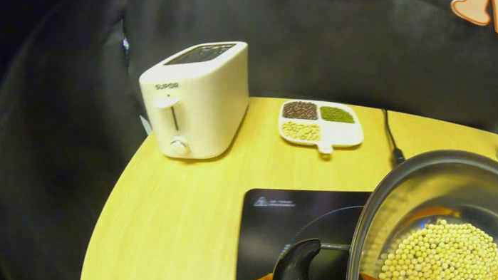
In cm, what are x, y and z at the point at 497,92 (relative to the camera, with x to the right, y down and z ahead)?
(62.5, -20.3, 32.3)

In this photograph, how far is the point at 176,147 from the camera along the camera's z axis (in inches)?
12.77

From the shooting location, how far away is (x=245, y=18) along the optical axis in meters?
0.418

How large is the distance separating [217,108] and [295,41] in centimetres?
25.8

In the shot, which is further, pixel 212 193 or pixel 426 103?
pixel 426 103

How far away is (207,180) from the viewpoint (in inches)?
12.61

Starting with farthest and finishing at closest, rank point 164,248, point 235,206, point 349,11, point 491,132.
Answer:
point 491,132
point 349,11
point 235,206
point 164,248

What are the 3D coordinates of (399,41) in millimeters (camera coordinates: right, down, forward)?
(285, -257, 362)

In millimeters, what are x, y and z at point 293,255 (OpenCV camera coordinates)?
(22, 73, 111)

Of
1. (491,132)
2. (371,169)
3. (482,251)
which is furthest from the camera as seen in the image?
(491,132)

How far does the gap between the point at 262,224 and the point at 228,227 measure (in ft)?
0.215

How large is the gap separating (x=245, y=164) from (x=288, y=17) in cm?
33.4

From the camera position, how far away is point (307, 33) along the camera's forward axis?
1.363ft

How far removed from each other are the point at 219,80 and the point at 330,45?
27.3 centimetres

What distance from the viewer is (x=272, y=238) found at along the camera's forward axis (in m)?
0.192

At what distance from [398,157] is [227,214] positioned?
28.2 cm

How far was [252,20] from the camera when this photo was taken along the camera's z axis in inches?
16.47

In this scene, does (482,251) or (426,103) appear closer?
(482,251)

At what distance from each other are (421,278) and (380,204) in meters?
0.098

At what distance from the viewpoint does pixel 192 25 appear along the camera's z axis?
1.455 feet

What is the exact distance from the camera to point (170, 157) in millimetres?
367

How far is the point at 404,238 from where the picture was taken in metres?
0.150

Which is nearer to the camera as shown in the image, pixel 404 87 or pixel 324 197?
pixel 324 197
